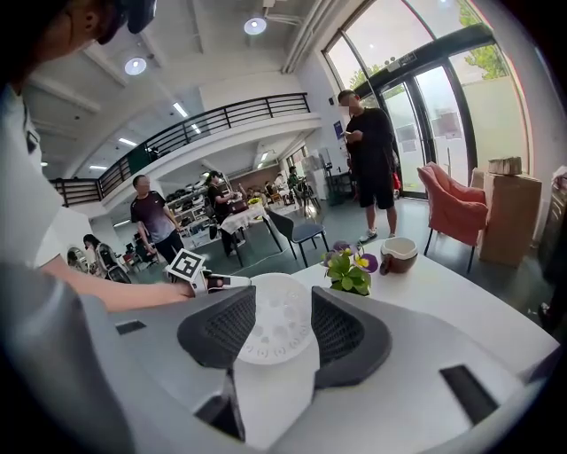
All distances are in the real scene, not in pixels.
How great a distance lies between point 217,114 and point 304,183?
10.678ft

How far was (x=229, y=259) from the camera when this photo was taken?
2380 mm

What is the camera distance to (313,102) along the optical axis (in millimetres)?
3321

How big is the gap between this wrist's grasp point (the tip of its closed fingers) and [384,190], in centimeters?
151.1

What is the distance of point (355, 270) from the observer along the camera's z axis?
0.655ft

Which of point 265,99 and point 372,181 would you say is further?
point 265,99

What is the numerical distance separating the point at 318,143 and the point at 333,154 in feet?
2.685

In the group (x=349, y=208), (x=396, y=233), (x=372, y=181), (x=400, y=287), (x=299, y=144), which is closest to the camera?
(x=400, y=287)

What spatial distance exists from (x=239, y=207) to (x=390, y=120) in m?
3.478

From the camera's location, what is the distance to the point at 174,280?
0.238m

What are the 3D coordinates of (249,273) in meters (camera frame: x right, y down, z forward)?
(-0.482, 0.720, 1.773)

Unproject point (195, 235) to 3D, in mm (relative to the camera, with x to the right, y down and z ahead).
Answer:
(-2859, 434, 3864)

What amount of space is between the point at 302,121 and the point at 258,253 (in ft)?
12.625

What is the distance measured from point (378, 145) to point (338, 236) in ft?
4.416

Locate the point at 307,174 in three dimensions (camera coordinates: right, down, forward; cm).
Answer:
(88.8, -177.5, 478.4)

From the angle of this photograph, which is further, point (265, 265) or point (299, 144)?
point (299, 144)

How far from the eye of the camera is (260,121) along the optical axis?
123.14 inches

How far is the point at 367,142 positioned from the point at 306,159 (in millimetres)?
3786

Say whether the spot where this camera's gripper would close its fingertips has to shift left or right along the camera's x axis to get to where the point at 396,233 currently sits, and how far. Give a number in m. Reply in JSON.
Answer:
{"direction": "right", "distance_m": 1.511}

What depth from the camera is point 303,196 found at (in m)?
3.172

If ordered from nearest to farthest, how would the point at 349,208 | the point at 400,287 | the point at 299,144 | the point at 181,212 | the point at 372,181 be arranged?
the point at 400,287, the point at 372,181, the point at 349,208, the point at 181,212, the point at 299,144

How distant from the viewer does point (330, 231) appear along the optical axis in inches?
86.59

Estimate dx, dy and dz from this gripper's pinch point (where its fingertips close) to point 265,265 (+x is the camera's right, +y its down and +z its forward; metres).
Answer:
(-0.260, 0.571, 1.752)

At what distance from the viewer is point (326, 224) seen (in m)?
2.535

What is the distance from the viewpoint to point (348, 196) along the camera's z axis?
357.3 centimetres

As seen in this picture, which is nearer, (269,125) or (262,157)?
(269,125)

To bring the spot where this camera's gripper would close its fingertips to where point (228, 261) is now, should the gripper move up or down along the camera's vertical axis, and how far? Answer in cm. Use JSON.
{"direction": "down", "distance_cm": 67.1}
